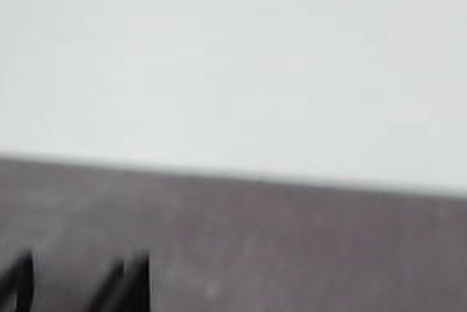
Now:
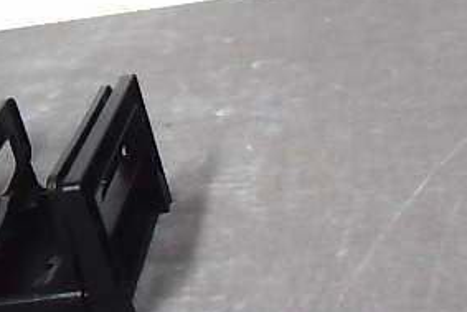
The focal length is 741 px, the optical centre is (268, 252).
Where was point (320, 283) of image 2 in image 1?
out of view
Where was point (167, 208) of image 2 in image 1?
out of view
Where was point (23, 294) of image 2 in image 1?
out of view
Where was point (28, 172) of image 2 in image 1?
out of view
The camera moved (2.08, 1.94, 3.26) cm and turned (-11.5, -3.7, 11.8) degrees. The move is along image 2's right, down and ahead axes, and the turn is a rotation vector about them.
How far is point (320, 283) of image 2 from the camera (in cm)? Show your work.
In image 1: out of view, so can't triangulate
Depth by eye: about 34.5 cm
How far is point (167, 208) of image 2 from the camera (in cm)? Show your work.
In image 1: out of view, so can't triangulate
Depth by eye: about 42.2 cm
